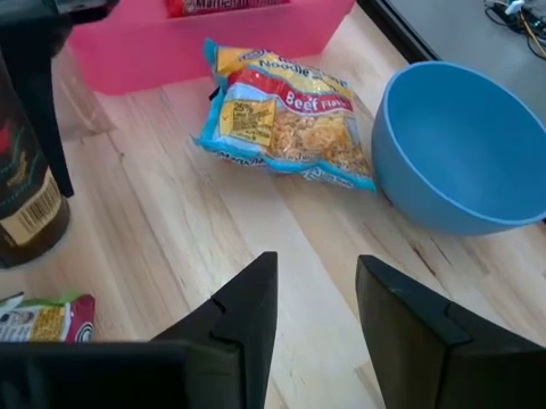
Compared with the jaws, the blue bowl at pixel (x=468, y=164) is off to the right.
Looking through the camera, the blue bowl is about 33.8 cm away.
